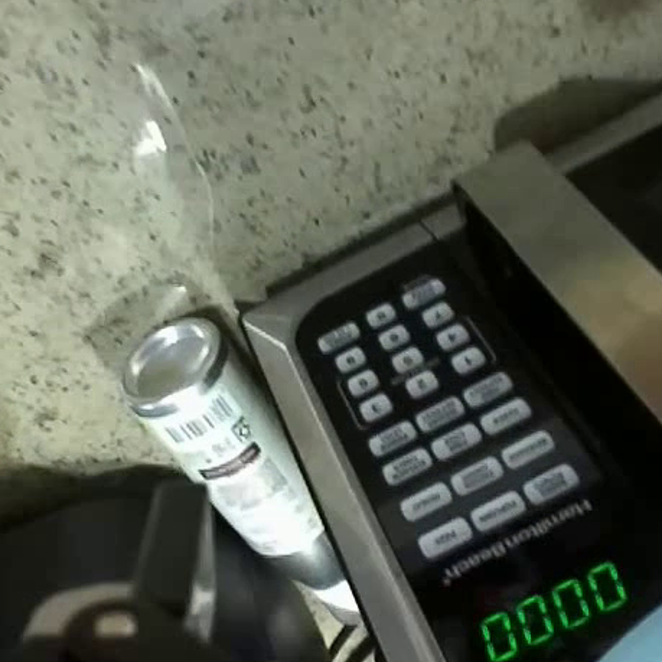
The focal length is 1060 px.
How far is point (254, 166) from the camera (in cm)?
44.6
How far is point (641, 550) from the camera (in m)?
0.309
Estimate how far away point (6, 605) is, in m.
0.475
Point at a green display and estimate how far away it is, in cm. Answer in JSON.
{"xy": [566, 607], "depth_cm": 30.6}
